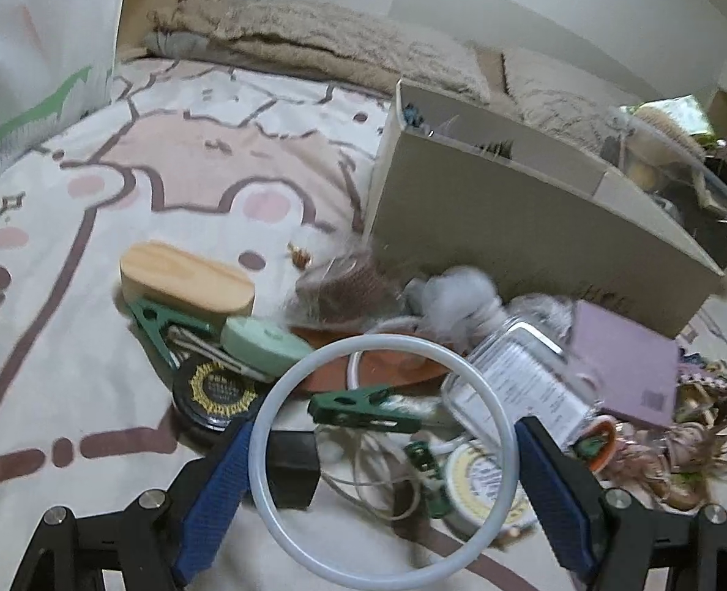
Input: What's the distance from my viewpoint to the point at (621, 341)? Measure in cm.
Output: 20.5
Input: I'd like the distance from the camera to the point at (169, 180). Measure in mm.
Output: 310
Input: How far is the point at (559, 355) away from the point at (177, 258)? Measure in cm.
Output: 23.1
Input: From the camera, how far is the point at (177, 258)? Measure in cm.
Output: 20.3
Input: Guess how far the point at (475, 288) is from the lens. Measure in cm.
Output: 21.0
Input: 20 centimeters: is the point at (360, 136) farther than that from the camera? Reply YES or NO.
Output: YES
